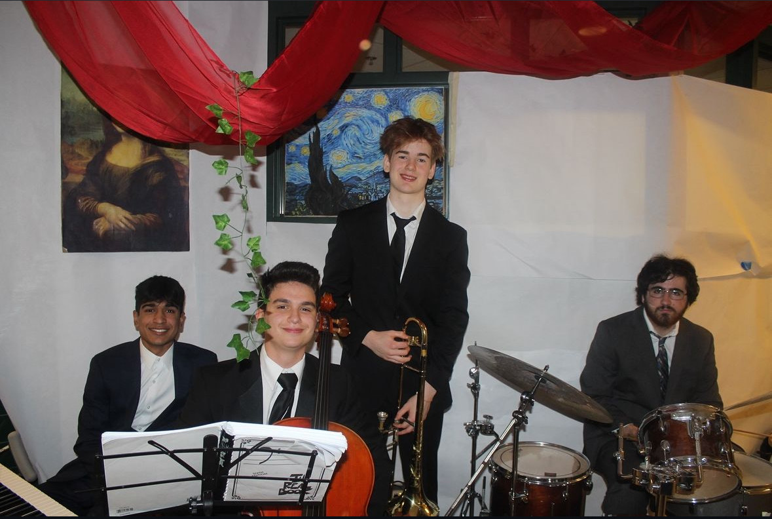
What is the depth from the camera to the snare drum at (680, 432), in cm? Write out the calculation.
Opposite edges: (638, 432), (732, 435)
Physical size across the view ≈ 37.9 cm
Size in the image = √((732 - 638)² + (435 - 432)²) = 94 px
Focal length ≈ 580 px
Distance = focal length · physical size / size in the image = 580 · 37.9 / 94 = 233.9 cm
